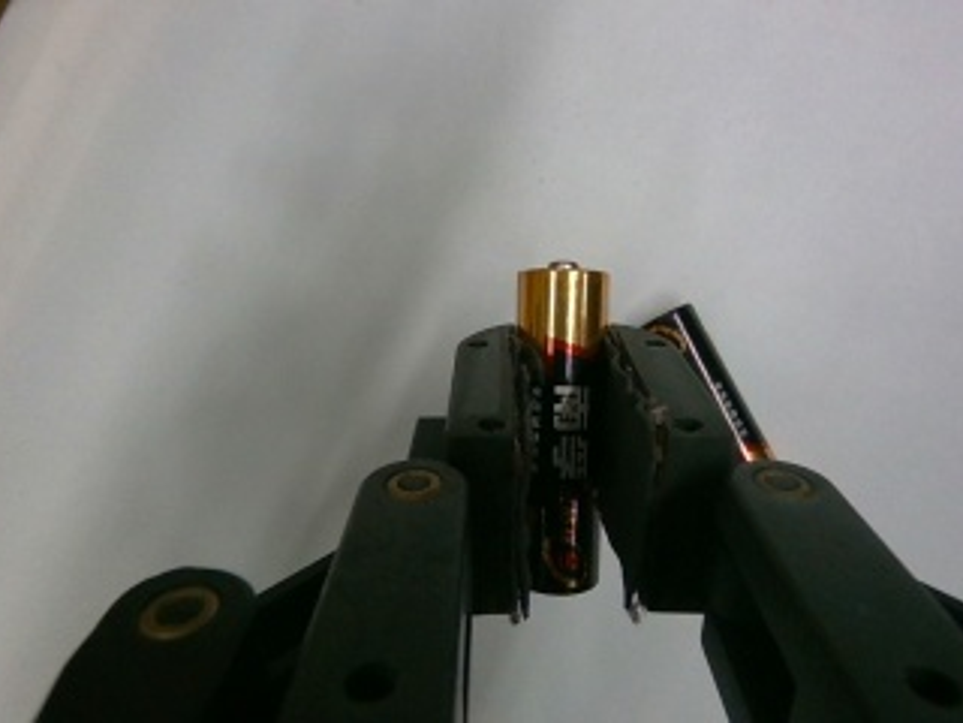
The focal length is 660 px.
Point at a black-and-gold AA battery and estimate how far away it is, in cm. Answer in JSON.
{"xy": [564, 293], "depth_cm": 8.4}
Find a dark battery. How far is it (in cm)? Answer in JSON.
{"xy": [678, 323], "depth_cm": 14.3}
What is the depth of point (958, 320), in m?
0.152
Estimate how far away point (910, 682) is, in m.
0.049
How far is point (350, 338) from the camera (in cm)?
16.0
